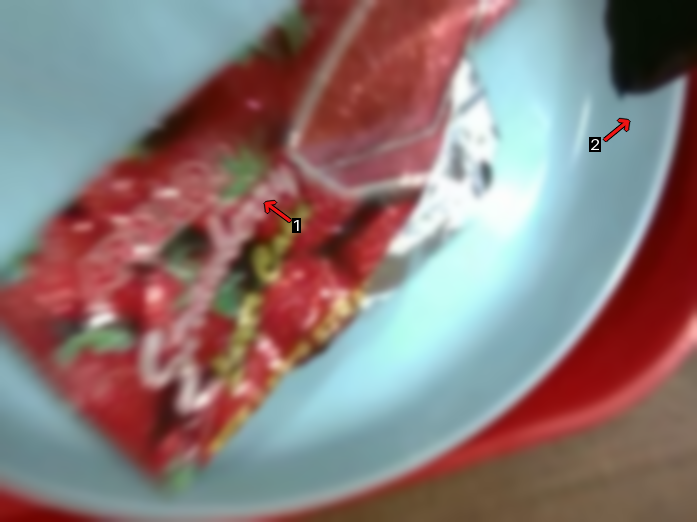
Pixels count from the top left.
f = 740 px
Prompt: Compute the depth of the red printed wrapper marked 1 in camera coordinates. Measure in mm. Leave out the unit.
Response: 143

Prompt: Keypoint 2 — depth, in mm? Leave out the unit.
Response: 157

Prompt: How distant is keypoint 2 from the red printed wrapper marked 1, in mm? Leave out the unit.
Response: 74

